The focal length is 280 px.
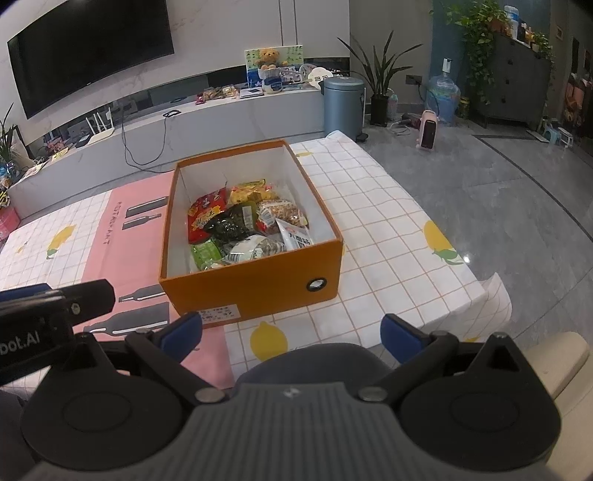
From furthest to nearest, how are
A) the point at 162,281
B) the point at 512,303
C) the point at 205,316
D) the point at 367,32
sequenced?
the point at 367,32, the point at 512,303, the point at 205,316, the point at 162,281

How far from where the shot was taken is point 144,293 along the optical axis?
397 mm

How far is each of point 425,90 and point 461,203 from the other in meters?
1.375

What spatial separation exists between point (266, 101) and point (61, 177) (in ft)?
4.885

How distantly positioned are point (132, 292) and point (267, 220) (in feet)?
0.839

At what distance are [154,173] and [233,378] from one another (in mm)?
1581

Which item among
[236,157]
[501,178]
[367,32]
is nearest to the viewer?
[236,157]

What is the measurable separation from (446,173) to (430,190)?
237 millimetres

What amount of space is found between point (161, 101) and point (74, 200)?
90.7cm

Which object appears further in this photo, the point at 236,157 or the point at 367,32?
the point at 367,32

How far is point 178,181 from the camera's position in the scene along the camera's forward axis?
1.487 ft

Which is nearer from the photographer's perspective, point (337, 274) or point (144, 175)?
point (337, 274)

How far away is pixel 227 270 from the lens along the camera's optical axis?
28.3cm

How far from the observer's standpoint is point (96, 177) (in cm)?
147.0

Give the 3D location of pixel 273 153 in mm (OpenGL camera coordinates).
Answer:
(-36, 183, -504)

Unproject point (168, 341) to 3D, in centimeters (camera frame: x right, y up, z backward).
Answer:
(-4.9, -3.6, -9.7)

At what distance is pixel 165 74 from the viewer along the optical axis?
139.4 centimetres

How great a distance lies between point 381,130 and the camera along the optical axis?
67.65 inches

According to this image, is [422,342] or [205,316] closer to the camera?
[422,342]

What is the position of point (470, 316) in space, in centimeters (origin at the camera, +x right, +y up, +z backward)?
(29.2, -10.9, -37.6)

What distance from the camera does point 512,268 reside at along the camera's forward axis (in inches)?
33.60

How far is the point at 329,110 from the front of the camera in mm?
1489

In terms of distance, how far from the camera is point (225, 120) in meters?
1.509
